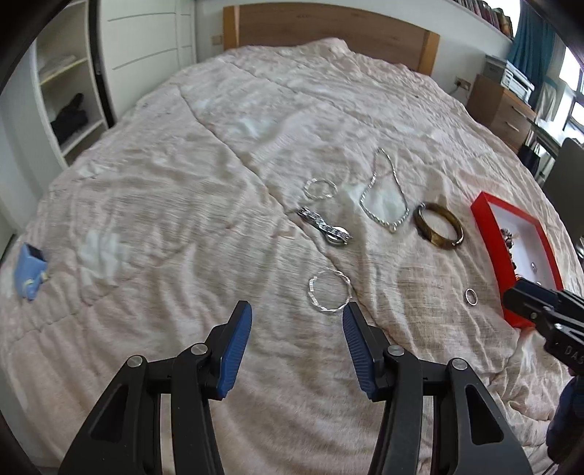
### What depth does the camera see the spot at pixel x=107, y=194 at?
0.24m

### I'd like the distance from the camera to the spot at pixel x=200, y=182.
0.25m

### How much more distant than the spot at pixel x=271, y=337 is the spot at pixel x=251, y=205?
0.06m

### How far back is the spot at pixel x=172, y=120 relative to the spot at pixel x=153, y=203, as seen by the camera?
0.19m

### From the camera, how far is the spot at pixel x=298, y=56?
0.85m

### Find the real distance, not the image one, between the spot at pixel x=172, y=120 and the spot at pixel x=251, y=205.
0.41m

